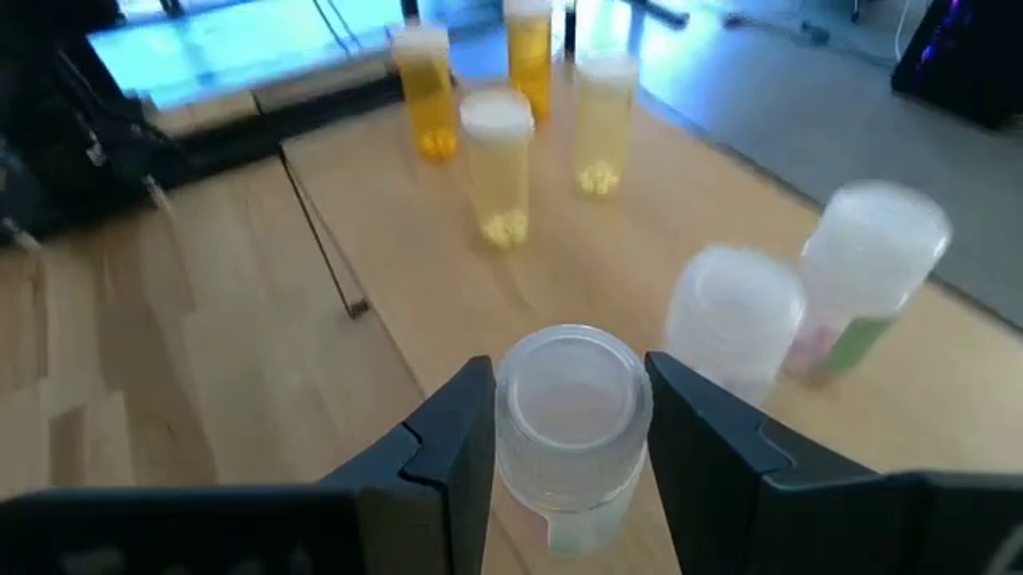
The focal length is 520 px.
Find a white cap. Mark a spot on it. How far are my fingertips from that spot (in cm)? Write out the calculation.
Where the fingertips would meet: pixel (572, 377), depth ≈ 10.9 cm
White cap: pixel (496, 112), depth ≈ 18.9 cm
Ahead = object depth − fingertip depth = 18.9 − 10.9 = 8.0 cm
Right of the fingertips ≈ -2.0 cm
Down from the fingertips ≈ -8.3 cm
Total distance = √(ahead² + right² + down²) = √(8.0² + (-2.0)² + (-8.3)²) = 11.7 cm
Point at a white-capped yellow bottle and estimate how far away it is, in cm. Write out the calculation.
Pixel: (421, 42)
Edges: (405, 95), (451, 90)
Size in the image = √((451 − 405)² + (95 − 90)²) = 46 px
Physical size ≈ 2.2 cm
Depth = focal length × physical size / size in the image = 520 × 2.2 / 46 = 24.9 cm
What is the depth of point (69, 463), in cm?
31.8
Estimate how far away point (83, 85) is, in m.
0.458
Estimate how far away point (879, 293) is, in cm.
15.0
